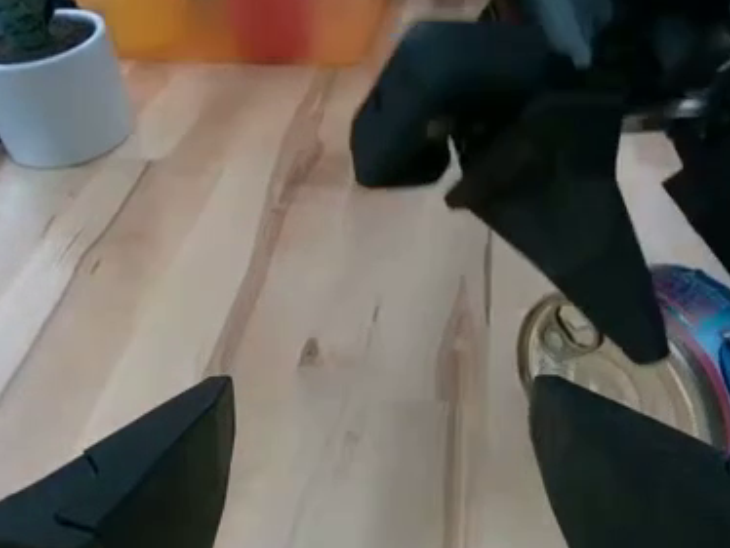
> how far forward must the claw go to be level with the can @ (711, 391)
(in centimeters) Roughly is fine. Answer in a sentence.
In the gripper's forward direction, the gap from the tips to the can @ (711, 391) measures 7 centimeters.
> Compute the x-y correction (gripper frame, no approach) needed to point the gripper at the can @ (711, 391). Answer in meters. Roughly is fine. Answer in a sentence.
The sideways and vertical offset from the gripper's axis to the can @ (711, 391) is 0.11 meters right and 0.04 meters down.
